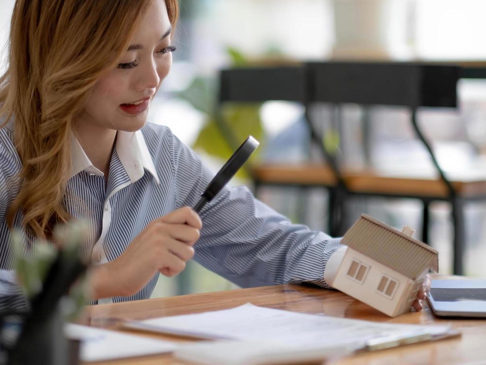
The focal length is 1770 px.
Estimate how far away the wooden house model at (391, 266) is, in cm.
184.8
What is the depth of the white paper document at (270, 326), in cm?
173.4
